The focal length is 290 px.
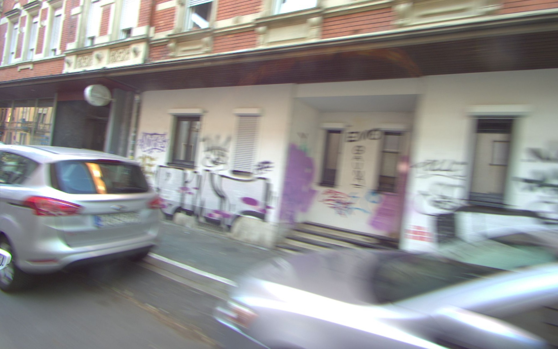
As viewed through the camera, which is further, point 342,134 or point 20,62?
point 20,62

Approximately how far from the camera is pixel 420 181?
480cm

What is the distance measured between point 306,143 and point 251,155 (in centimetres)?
129

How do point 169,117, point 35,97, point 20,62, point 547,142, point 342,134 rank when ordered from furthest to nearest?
point 20,62 → point 35,97 → point 169,117 → point 342,134 → point 547,142

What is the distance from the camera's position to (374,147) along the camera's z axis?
6337 mm

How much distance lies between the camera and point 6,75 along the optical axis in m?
13.2

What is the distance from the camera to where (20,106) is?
1343cm

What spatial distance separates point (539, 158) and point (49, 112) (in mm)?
15888

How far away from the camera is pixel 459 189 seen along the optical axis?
453 centimetres

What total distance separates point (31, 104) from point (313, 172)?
13.0 m

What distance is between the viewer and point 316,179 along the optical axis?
22.7 feet

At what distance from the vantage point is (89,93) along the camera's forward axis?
771 centimetres

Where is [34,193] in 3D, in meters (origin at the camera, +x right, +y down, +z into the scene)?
(-2.56, 0.11, 2.99)

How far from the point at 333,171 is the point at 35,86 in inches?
410

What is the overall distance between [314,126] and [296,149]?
818mm

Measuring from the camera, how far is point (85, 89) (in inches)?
348

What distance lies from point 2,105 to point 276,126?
1597 cm

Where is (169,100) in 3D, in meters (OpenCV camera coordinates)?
(-3.04, -2.16, 7.85)

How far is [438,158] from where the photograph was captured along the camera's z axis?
4.70 metres

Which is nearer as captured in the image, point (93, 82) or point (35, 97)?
point (93, 82)

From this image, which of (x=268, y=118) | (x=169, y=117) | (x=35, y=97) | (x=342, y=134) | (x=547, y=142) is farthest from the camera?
(x=35, y=97)

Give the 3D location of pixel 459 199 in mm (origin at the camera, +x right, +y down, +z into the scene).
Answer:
(2829, 266, 4517)

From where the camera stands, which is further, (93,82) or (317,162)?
(93,82)
